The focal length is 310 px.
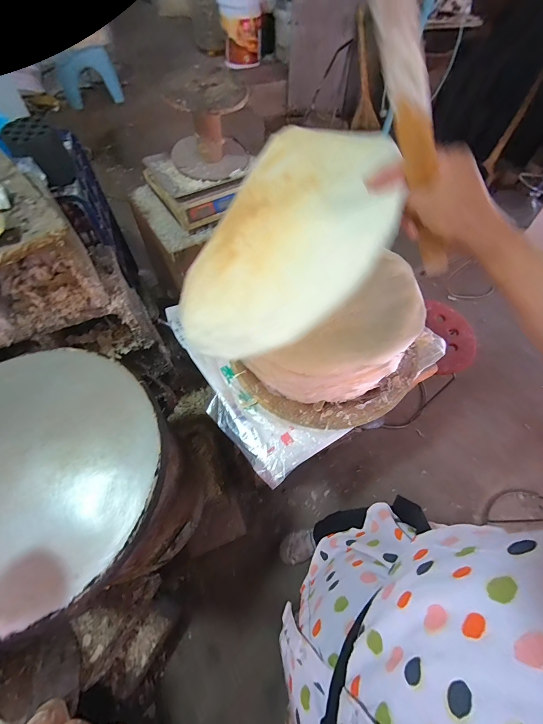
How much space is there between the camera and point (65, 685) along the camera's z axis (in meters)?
0.638

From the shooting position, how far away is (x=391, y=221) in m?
0.304

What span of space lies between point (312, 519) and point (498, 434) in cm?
88.8

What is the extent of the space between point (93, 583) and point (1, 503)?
0.167 m

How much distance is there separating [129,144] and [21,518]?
2318 mm

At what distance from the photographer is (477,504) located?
47.53 inches

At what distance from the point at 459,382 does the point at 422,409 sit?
0.723 feet

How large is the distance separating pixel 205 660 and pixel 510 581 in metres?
1.129

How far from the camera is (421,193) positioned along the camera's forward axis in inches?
11.93

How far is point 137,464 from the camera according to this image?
1.489 ft

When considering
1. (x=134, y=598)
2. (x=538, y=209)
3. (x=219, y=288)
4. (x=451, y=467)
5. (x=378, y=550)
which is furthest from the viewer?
(x=538, y=209)

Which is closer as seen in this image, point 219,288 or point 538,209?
point 219,288

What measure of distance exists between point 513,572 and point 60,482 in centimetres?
49.9

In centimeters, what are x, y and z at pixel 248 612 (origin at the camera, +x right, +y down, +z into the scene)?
(-7.4, 80.2, 100.0)

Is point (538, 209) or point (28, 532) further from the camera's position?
point (538, 209)

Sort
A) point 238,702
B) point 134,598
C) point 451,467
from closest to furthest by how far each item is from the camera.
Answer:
point 134,598
point 238,702
point 451,467

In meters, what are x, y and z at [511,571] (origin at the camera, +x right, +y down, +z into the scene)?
(0.145, 0.127, 0.189)

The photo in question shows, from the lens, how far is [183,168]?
38.03 inches

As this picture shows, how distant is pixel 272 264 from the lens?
1.283ft

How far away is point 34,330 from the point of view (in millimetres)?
618

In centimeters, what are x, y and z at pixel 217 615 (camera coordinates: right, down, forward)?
(-17.1, 81.0, 99.9)

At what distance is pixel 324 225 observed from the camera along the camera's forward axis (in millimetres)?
356

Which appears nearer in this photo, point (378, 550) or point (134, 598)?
point (378, 550)
